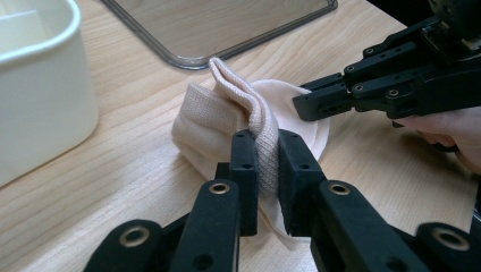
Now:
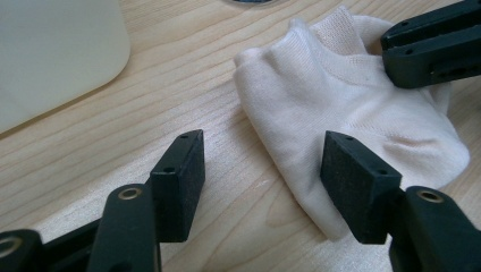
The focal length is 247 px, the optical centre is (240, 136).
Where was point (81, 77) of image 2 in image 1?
[62, 142]
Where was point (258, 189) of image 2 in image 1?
hidden
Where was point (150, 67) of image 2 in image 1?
[115, 126]
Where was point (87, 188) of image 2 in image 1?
[72, 230]
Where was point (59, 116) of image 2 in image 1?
[39, 172]
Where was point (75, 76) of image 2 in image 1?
[58, 142]
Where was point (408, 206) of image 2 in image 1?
on the gripper
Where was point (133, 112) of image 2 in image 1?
[104, 165]
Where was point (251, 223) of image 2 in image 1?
hidden
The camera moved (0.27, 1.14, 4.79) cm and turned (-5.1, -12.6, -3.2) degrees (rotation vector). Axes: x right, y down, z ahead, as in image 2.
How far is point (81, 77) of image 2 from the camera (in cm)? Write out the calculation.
Match in image 1: (62, 142)
Lens distortion: small
Without the rotation = (62, 142) rotated by (5.1, 12.6, 3.2) degrees = (134, 113)
Shift in x = 134 - 81 = 53 px
Pixels from centre = 134 - 240 = -106 px
Depth = (focal length × move right - pixels from centre × move ahead) / shift = (247 × 0.27 - (-106) × 4.79) / 53 = (66.69 - (-507.74)) / 53 = 574.43 / 53 = 10.8 cm
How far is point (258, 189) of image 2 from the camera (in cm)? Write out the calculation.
Match in image 1: hidden, so can't triangulate
Depth ≈ 10.8 cm
